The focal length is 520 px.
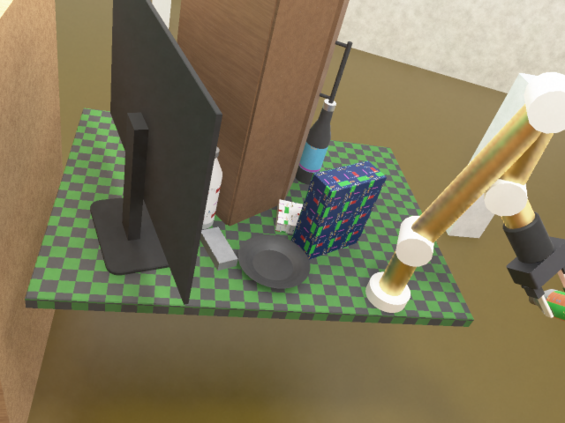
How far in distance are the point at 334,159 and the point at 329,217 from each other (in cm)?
44.6

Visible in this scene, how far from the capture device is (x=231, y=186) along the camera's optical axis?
1.127 meters

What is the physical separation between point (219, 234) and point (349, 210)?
0.933 feet

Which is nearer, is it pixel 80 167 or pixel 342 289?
pixel 342 289

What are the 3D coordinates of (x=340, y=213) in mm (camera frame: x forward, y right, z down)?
(1112, 123, 5)

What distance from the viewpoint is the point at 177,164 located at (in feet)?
2.588

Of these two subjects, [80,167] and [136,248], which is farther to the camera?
[80,167]

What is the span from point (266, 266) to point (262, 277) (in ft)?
0.113

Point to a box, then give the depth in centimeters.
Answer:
(218, 248), 109.4 centimeters

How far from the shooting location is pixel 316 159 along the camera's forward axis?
4.373 feet

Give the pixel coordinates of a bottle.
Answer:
(316, 144)

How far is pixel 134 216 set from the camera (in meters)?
1.035

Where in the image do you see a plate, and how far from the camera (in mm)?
(274,261), 1132 mm

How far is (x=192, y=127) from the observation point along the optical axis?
707mm

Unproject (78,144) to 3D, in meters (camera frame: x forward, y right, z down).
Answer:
(1.289, -0.505, -0.167)

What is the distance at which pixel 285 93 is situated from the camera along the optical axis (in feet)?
3.388

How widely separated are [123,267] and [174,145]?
338 mm

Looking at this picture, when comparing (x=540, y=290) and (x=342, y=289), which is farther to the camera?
(x=342, y=289)

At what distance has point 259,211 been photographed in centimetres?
124.3

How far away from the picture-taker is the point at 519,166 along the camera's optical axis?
86.8 cm
